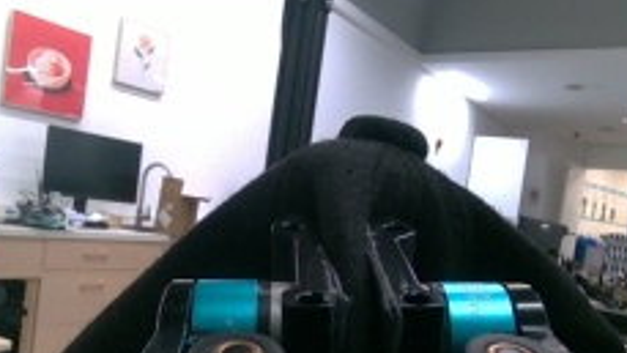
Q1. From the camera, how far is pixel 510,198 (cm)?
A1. Around 616.4 cm.

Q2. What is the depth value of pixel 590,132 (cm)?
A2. Around 641.0 cm.

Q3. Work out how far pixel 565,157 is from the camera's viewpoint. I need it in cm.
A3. Around 642.0 cm.

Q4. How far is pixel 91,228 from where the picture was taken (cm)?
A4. Around 310.7 cm.

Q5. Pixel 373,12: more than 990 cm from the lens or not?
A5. No.

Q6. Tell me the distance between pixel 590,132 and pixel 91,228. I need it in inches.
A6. Around 208.0 in.

